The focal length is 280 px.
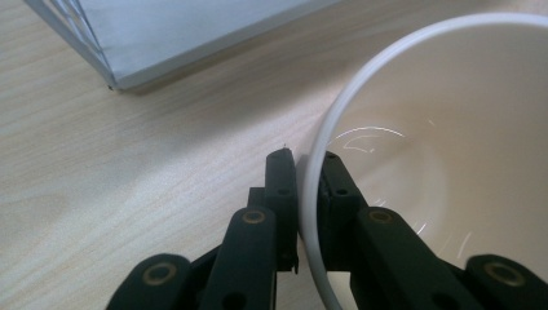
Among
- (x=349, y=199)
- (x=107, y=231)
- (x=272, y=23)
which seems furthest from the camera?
(x=272, y=23)

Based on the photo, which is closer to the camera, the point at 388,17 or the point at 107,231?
the point at 107,231

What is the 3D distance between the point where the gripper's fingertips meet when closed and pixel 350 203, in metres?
0.044

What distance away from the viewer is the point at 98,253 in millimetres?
134

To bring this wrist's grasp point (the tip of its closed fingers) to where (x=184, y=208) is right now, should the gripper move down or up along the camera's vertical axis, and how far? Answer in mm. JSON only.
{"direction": "down", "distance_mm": 20}

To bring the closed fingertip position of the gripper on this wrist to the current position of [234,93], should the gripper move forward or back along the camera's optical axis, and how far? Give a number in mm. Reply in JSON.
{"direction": "forward", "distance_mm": 45}

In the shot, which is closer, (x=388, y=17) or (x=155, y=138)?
(x=155, y=138)

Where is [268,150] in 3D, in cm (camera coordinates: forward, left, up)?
(15.3, 0.3, 0.3)

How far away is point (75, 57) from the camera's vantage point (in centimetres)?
15.5

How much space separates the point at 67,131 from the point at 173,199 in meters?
0.067

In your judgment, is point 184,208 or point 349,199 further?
point 184,208

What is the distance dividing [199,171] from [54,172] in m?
0.072

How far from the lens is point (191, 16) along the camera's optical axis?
15.0cm

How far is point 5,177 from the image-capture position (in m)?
0.138

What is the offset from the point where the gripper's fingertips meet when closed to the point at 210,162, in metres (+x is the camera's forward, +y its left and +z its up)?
(0.035, 0.044, 0.004)

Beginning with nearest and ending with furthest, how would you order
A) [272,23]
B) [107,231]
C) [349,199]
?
[349,199], [107,231], [272,23]

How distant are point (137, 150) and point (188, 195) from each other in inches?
1.42

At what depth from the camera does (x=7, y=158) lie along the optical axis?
0.458 ft

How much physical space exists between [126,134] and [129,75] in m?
0.031

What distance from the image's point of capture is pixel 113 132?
14.8 cm

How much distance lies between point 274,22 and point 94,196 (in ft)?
0.439

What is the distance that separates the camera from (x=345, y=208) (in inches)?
2.79

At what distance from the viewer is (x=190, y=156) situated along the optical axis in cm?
14.9

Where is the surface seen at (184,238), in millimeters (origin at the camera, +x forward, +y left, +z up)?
(139, 45, -41)

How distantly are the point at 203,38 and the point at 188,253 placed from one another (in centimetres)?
11.1

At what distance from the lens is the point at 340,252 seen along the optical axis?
73 mm

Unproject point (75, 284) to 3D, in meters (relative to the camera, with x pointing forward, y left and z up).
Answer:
(0.130, 0.093, -0.060)
